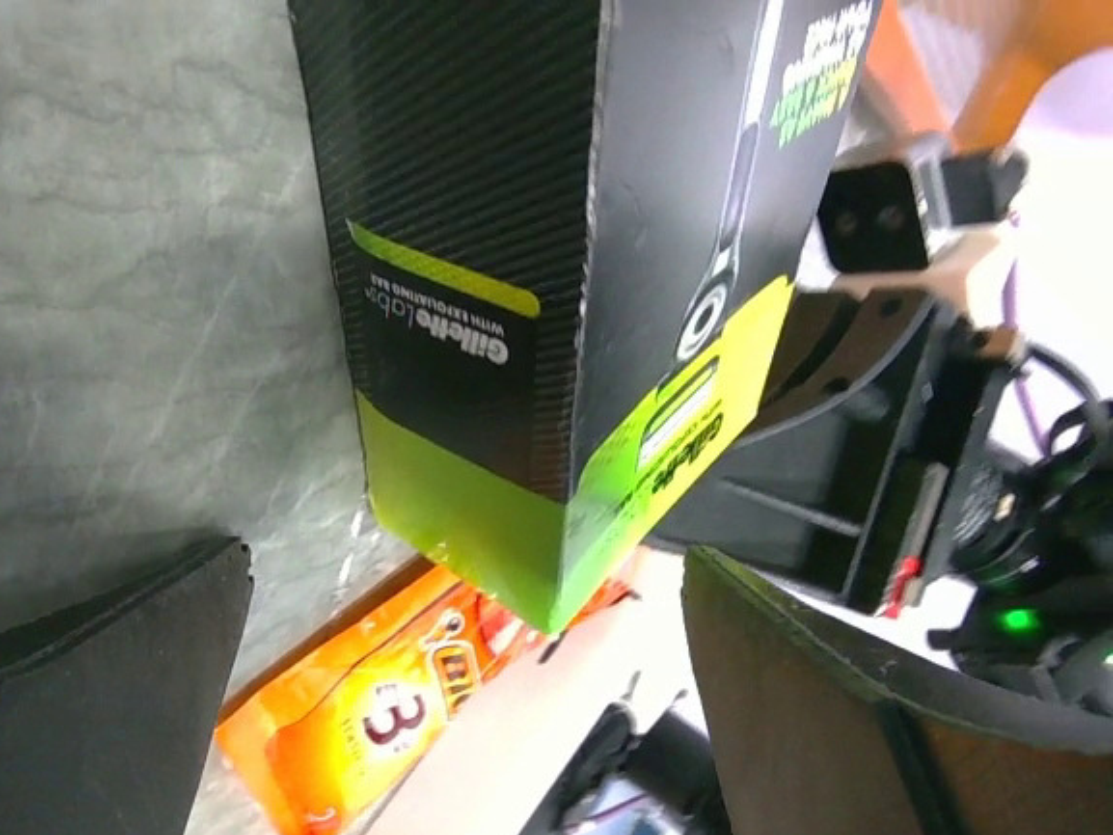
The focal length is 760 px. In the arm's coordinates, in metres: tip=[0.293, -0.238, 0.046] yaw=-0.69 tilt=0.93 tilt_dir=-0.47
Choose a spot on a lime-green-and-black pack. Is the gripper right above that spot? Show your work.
Lime-green-and-black pack: at (570, 188)
Spot straight below the gripper: (332, 480)
Offset right in the image ≈ 0.004 m
Offset up in the image ≈ 0.076 m
Image right, in the arm's axes = (cos(yaw), sin(yaw)) = (cos(-0.69), sin(-0.69)) = (0.771, -0.637)
Image up, in the arm's axes = (-sin(yaw), cos(yaw)) = (0.637, 0.771)
Move = offset right · image right + offset up · image up = 0.004 · (0.771, -0.637) + 0.076 · (0.637, 0.771) = (0.051, 0.056) m
New position = tip + move = (0.293, -0.238) + (0.051, 0.056) = (0.344, -0.182) m
Length of the move = √(0.051² + 0.056²) = 0.076 m
Lined up (within 0.02 m)? 0.076 ≥ 0.02, so no
